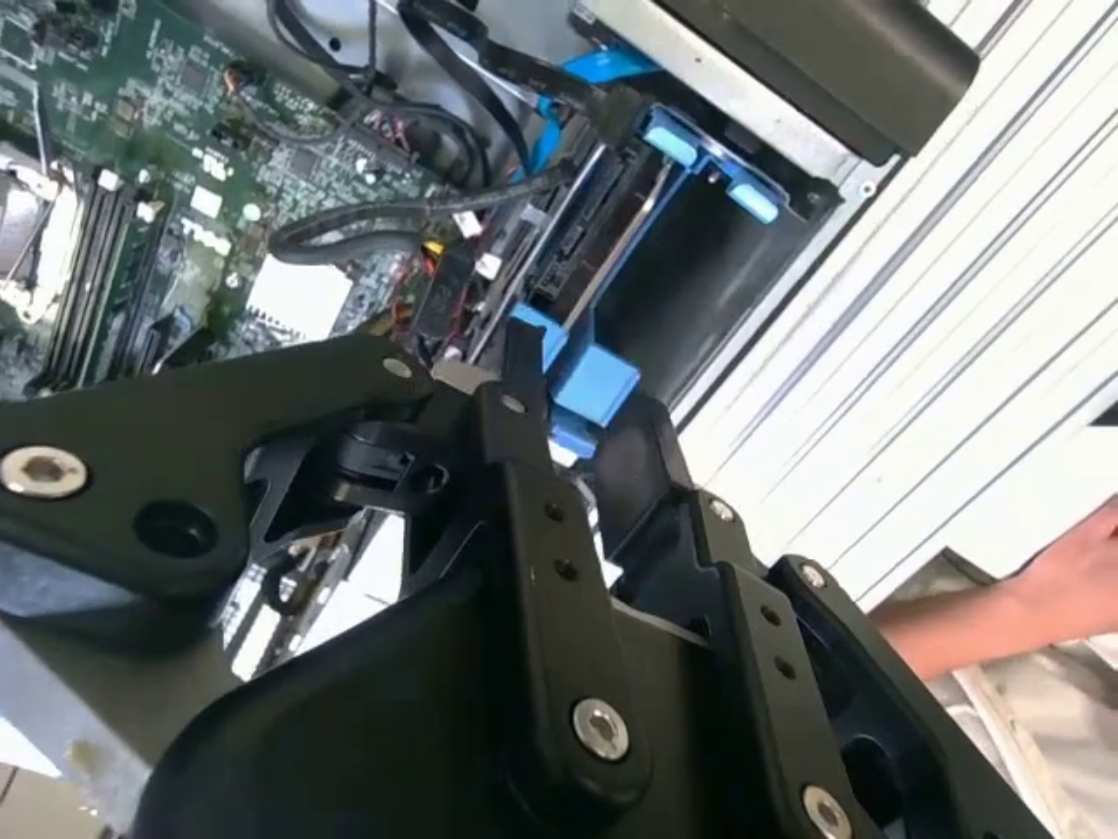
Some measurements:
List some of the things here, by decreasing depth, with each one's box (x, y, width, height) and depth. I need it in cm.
black cable: [260, 552, 49, 65], 44.2 cm
black cable: [229, 86, 133, 61], 33.8 cm
green circuit board: [0, 0, 440, 385], 33.3 cm
black cable: [267, 0, 224, 185], 32.5 cm
black cable: [398, 0, 133, 171], 23.1 cm
black cable: [269, 163, 304, 101], 20.2 cm
blue cable: [529, 47, 131, 126], 19.4 cm

